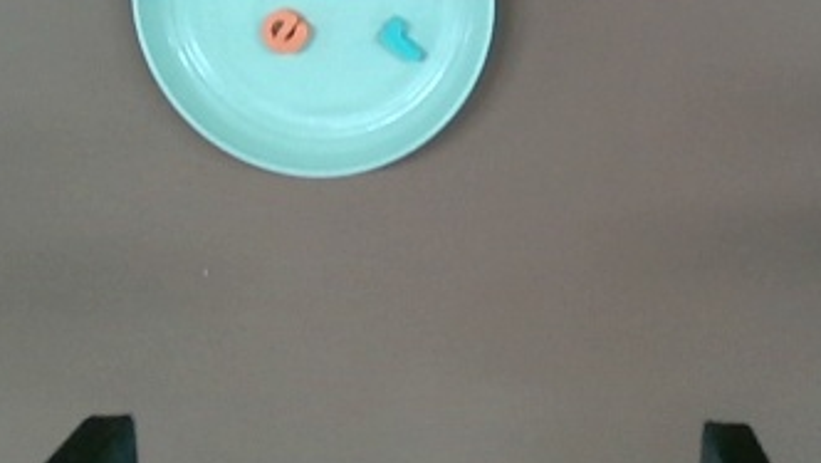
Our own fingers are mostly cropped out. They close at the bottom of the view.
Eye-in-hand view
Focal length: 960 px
Prompt: Looking down the gripper's axis, how far ahead of the tips is the round pale mint-green plate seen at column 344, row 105? [centimeters]
Response: 40

Prompt: What's the lateral misalignment of the round pale mint-green plate relative to the jaws? [centimeters]
Response: left 7

